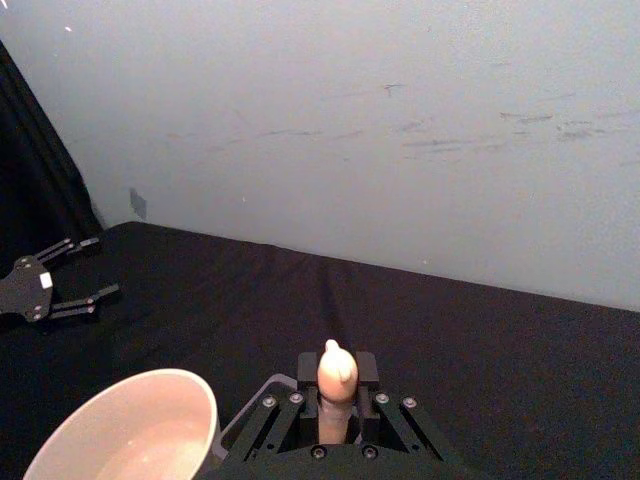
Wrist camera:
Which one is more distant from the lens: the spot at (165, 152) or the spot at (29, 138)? spot at (29, 138)
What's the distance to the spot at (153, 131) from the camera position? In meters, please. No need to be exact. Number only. 0.66
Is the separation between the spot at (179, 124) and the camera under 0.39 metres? no
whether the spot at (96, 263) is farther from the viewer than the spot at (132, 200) no
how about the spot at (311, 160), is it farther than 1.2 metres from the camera no
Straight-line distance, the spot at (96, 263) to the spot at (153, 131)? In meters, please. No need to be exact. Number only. 0.27
